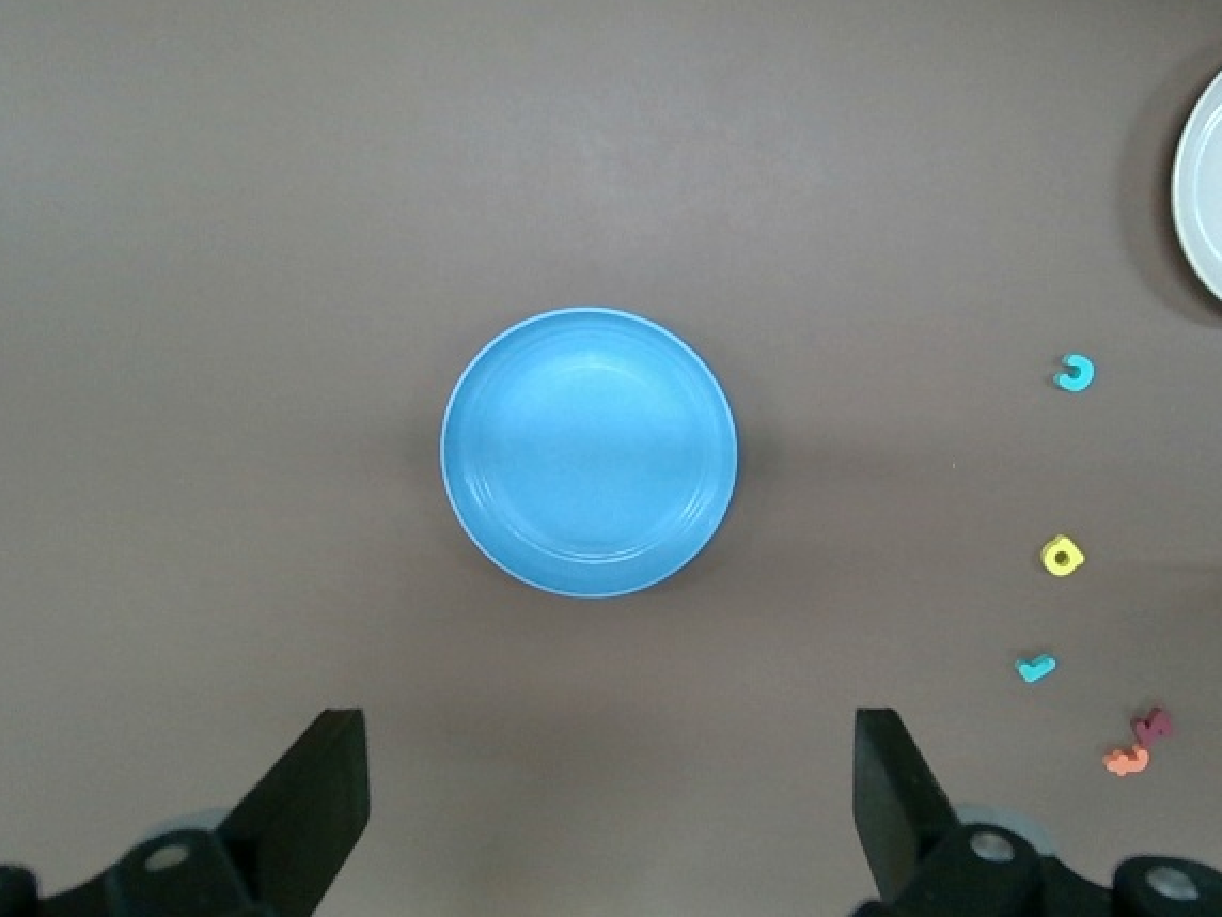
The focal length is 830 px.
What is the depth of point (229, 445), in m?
0.57
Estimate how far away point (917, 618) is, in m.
0.60
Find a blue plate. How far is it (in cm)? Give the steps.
Position in the image: (588, 445)
Edge pixels: (441, 452), (735, 452)
Apparent size = 735 - 441 = 294 px
Actual size ≈ 19.7 cm
Distance = focal length * actual size / apparent size = 830 * 19.7 / 294 = 55.6 cm
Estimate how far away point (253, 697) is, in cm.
60.4
